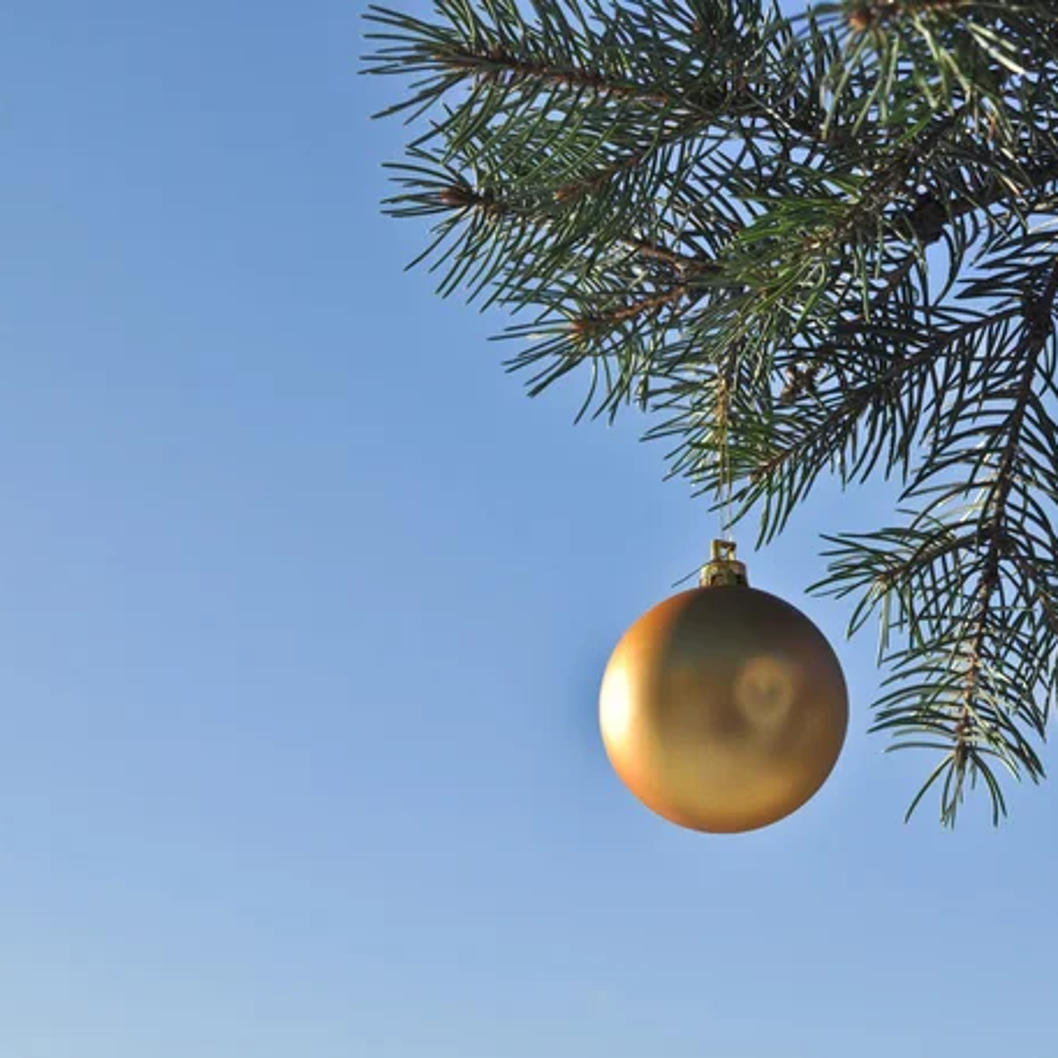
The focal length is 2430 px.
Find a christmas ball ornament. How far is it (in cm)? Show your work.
Pixel: (723, 704)
Opposite edges: (723, 542), (723, 832)
Apparent span = 832 - 542 = 290 px
True span ≈ 7.0 cm
Depth = focal length · true span / apparent span = 2430 · 7.0 / 290 = 58.7 cm
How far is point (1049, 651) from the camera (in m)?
0.644
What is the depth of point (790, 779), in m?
0.591
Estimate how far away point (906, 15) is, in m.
0.449
